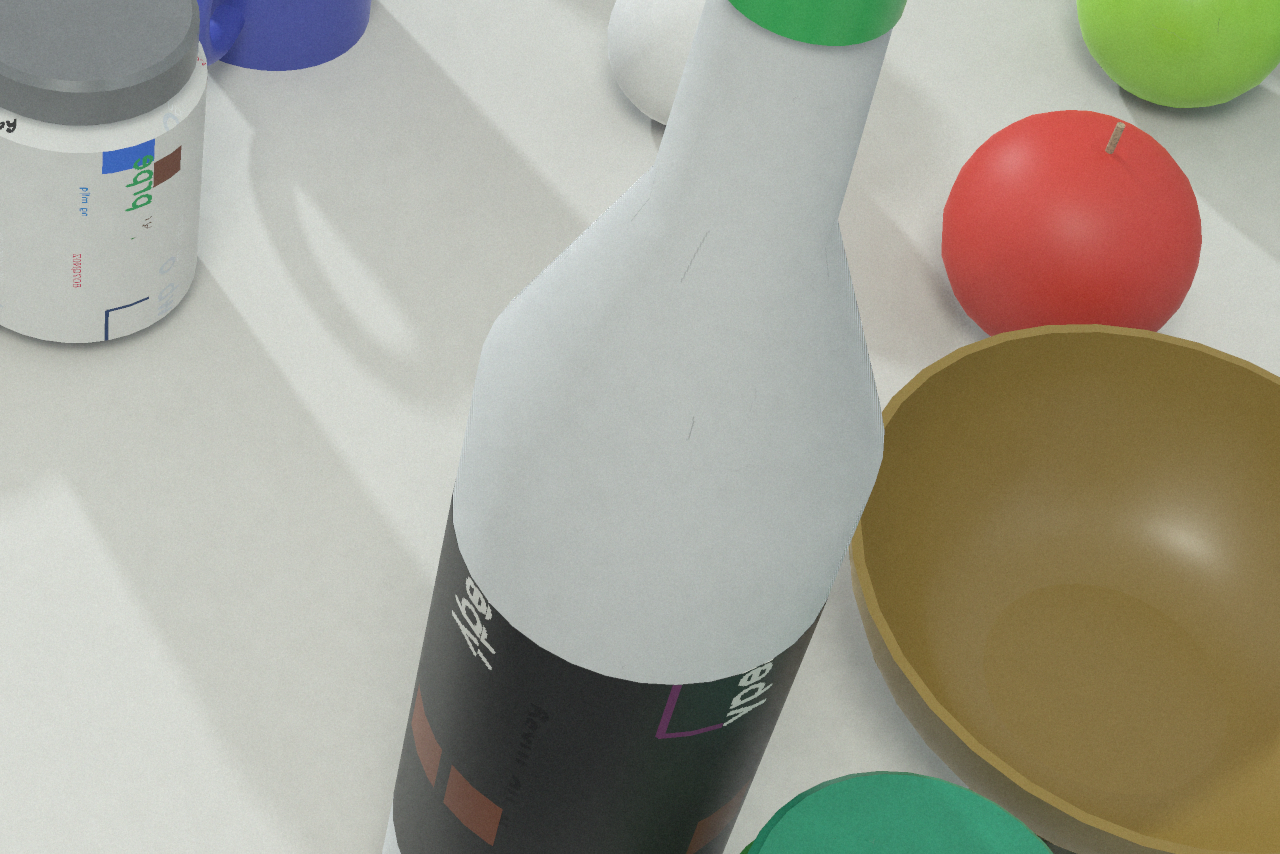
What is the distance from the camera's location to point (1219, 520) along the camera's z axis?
2.169 ft

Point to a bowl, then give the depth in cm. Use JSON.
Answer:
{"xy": [1087, 584], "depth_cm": 65.6}

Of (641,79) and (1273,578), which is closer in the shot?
(1273,578)

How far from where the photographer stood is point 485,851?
0.48 meters

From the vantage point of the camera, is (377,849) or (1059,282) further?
(1059,282)

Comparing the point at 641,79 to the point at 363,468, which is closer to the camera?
the point at 363,468

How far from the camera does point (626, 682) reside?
427 mm

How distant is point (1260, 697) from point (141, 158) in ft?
1.10

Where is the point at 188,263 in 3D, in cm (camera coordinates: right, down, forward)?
(-12.7, -4.6, 65.4)

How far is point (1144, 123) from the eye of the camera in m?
0.80

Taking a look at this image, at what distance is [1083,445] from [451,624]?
0.27 m

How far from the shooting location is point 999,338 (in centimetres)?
63.8

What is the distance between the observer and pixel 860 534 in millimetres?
583

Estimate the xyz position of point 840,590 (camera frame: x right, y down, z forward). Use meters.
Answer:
(0.056, 0.045, 0.644)

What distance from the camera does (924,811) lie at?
466 millimetres

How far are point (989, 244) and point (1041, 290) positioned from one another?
20mm

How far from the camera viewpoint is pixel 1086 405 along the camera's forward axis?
0.66 meters

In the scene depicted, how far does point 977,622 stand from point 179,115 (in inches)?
10.00
